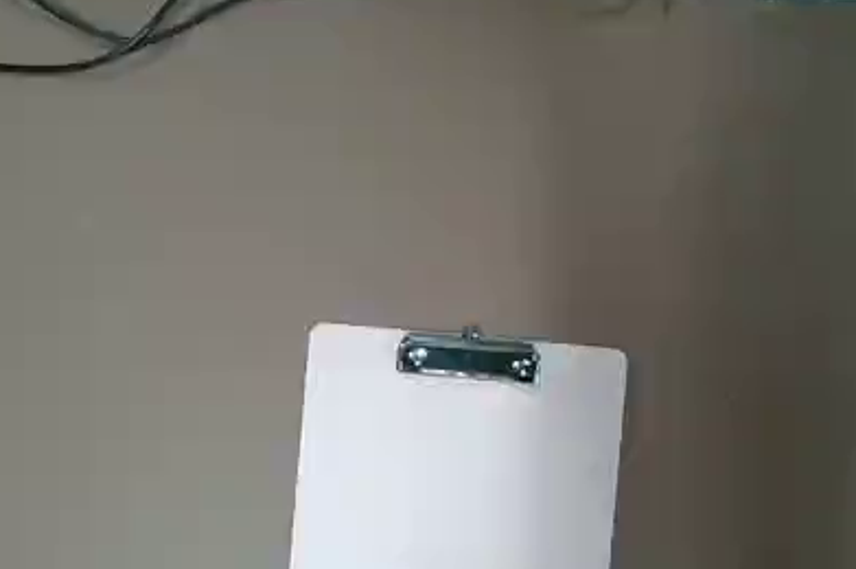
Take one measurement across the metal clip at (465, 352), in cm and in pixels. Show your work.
Actual size ≈ 9.7 cm
Edge pixels: (399, 346), (539, 359)
Apparent size = sqrt((539 - 399)^2 + (359 - 346)^2) = 141 px
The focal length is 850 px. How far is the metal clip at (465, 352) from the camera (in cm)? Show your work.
Depth = focal length * actual size / apparent size = 850 * 9.7 / 141 = 58.5 cm
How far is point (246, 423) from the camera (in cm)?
58.9
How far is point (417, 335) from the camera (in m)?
0.594
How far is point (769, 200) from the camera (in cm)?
60.9
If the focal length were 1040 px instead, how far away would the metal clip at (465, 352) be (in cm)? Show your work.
Depth = focal length * actual size / apparent size = 1040 * 9.7 / 141 = 71.5 cm
